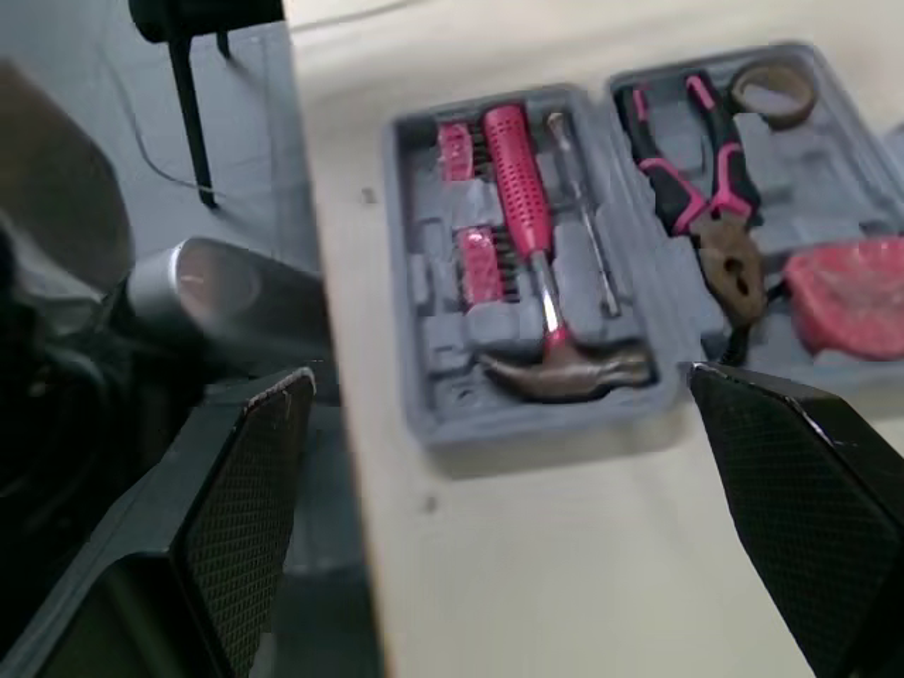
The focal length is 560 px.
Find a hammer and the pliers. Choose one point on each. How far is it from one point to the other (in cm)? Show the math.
Hammer: at (569, 375), depth ≈ 24.2 cm
Pliers: at (716, 219), depth ≈ 27.2 cm
Offset in the image plane ≈ 10.8 cm
Depth offset = 27.2 - 24.2 = 3.0 cm
Distance = √(offset in the image plane² + depth offset²) = √(10.8² + 3.0²) = 11.2 cm
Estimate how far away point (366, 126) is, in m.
0.355
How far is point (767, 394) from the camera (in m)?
0.079
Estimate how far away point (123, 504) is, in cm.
6.1
